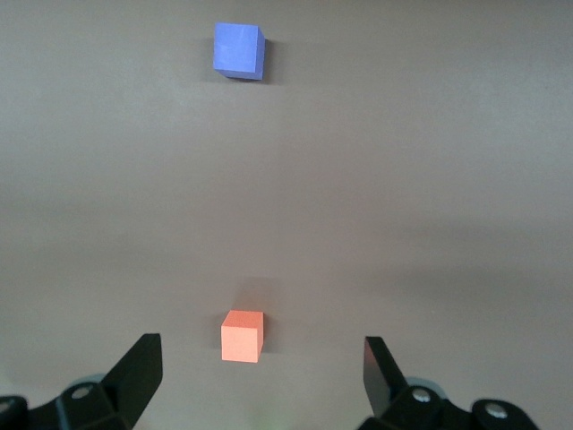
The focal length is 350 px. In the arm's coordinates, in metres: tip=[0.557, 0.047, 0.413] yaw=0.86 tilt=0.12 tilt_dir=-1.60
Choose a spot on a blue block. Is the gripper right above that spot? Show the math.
Blue block: pixel (239, 42)
Where the gripper would land: (302, 204)
Gap right in the picture ≈ -0.084 m
Gap up in the picture ≈ 0.234 m
Picture right, in the arm's axes = (cos(yaw), sin(yaw)) = (cos(0.86), sin(0.86)) = (0.652, 0.758)
Picture up, in the arm's axes = (-sin(yaw), cos(yaw)) = (-0.758, 0.652)
Move = gap right * picture right + gap up * picture up = -0.084 * (0.652, 0.758) + 0.234 * (-0.758, 0.652) = (-0.232, 0.089) m
New position = tip + move = (0.557, 0.047) + (-0.232, 0.089) = (0.325, 0.136) m
Length of the move = sqrt((-0.232)^2 + 0.089^2) = 0.248 m
Lined up (within 0.02 m)? 0.248 >= 0.02, so no
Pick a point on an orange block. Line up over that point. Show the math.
Orange block: pixel (242, 329)
Where the gripper would land: (302, 204)
Gap right in the picture ≈ -0.098 m
Gap up in the picture ≈ -0.199 m
Picture right, in the arm's axes = (cos(yaw), sin(yaw)) = (cos(0.86), sin(0.86)) = (0.652, 0.758)
Picture up, in the arm's axes = (-sin(yaw), cos(yaw)) = (-0.758, 0.652)
Move = gap right * picture right + gap up * picture up = -0.098 * (0.652, 0.758) + (-0.199) * (-0.758, 0.652) = (0.087, -0.204) m
New position = tip + move = (0.557, 0.047) + (0.087, -0.204) = (0.644, -0.157) m
Length of the move = sqrt(0.087^2 + (-0.204)^2) = 0.222 m
Lined up already (within 0.02 m)? 0.222 >= 0.02, so no
